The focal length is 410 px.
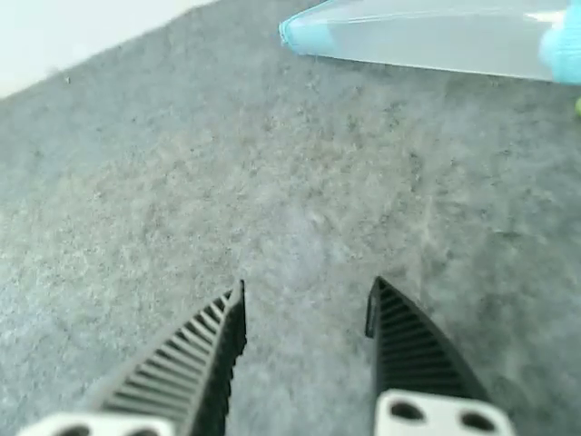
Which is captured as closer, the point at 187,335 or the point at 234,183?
the point at 187,335

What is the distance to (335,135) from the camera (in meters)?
0.25

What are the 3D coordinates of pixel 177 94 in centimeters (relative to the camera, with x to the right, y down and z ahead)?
(-8.9, -10.2, 32.6)

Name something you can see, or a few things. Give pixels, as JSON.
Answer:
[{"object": "pouch", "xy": [435, 41]}]

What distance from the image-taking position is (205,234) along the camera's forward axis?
0.833 feet

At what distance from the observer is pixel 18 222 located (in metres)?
0.32

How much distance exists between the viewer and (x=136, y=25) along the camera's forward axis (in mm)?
402

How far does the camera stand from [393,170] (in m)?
0.22

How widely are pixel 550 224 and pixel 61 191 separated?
328mm

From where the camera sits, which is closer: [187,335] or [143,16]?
[187,335]

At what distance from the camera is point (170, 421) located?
7.5cm

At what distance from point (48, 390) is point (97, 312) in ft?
0.17

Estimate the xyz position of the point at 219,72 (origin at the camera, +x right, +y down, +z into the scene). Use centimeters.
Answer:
(-5.5, -11.7, 31.9)

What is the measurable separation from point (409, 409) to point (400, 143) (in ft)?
0.58

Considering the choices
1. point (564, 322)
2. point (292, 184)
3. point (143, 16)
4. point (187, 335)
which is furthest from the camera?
point (143, 16)

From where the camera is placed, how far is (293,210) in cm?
23.7

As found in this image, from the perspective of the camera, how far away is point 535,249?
7.15 inches

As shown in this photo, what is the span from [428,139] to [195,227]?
0.486 feet
